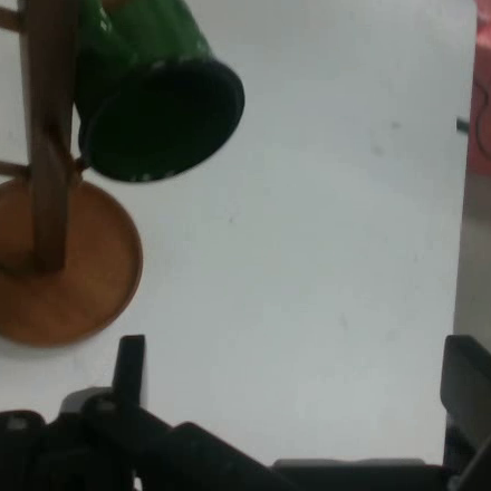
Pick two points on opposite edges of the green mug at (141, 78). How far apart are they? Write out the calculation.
Real size: about 8.3 cm
Edges: (76, 76), (240, 82)
Apparent size = sqrt((240 - 76)^2 + (82 - 76)^2) = 164 px
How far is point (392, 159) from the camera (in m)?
0.669
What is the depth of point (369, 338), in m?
0.576
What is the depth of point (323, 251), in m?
0.606
